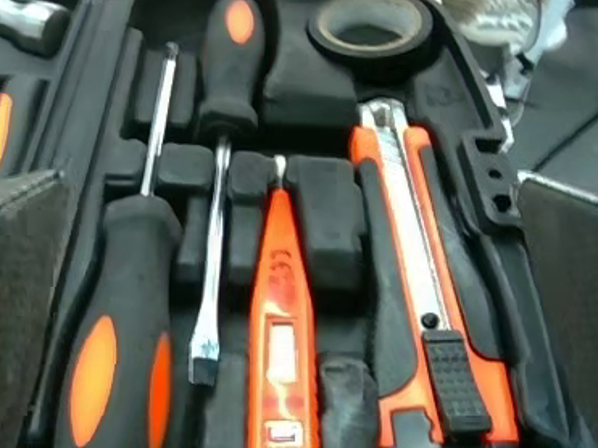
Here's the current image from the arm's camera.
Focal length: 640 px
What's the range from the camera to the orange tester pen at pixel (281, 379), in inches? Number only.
6.2
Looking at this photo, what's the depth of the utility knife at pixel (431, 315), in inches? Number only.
7.0
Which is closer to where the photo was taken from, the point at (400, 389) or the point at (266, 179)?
point at (400, 389)
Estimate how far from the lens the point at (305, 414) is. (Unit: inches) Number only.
6.0
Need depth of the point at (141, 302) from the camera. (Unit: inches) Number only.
6.4
